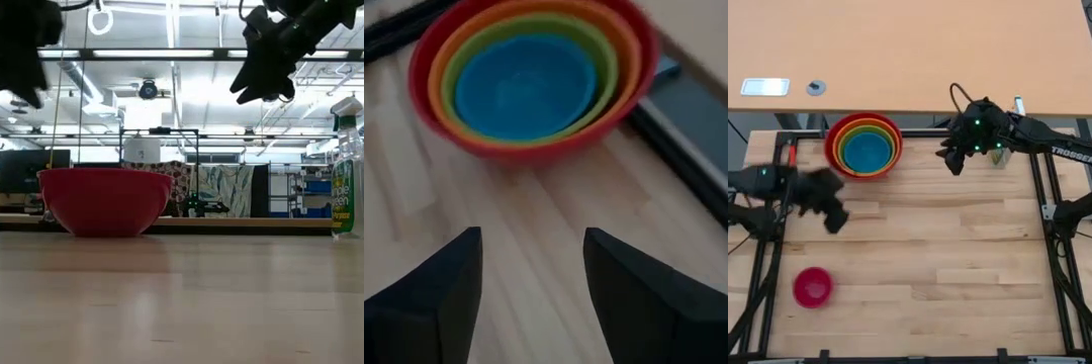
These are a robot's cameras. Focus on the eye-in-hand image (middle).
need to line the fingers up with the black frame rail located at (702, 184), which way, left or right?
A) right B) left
A)
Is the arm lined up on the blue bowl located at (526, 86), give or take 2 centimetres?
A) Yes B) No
B)
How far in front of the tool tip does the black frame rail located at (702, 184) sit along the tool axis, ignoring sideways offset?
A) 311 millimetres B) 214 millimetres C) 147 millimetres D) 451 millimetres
B)
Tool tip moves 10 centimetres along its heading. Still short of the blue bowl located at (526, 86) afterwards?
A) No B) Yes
B)
